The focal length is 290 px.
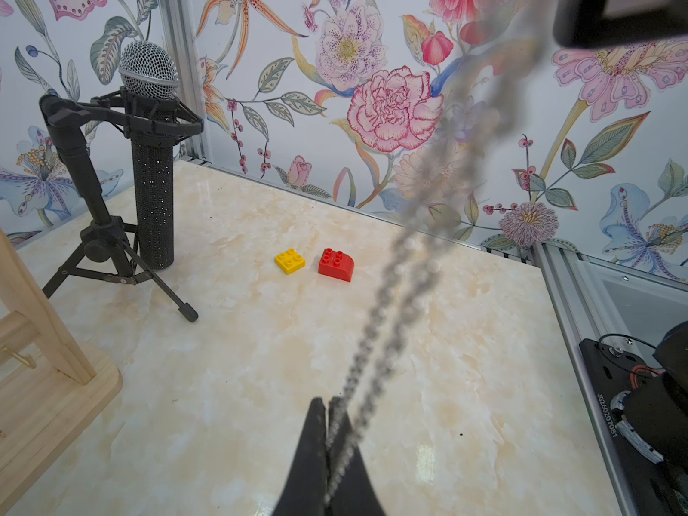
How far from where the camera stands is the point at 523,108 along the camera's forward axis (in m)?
0.440

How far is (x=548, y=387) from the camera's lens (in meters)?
0.342

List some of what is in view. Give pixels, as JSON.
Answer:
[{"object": "thin silver chain necklace", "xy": [406, 250]}]

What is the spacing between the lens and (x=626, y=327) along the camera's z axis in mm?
427

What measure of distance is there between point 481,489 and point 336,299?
8.79 inches

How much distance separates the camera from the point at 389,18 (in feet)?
1.415

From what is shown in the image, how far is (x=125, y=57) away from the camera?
252 mm

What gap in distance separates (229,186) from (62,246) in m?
0.259

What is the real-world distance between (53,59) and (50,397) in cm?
40.6

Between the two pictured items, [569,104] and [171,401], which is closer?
[171,401]

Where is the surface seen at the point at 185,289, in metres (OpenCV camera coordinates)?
(-0.200, 0.037, 0.353)

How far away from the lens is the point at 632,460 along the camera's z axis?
0.292 m

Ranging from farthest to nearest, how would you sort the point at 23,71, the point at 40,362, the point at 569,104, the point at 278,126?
the point at 278,126 → the point at 569,104 → the point at 23,71 → the point at 40,362

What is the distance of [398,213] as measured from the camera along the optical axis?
0.608m

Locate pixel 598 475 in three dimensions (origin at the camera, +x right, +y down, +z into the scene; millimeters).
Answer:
(233, 187, 284)

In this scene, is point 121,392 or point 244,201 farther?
point 244,201

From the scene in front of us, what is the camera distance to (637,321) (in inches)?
17.35

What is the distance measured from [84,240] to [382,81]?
0.463 meters
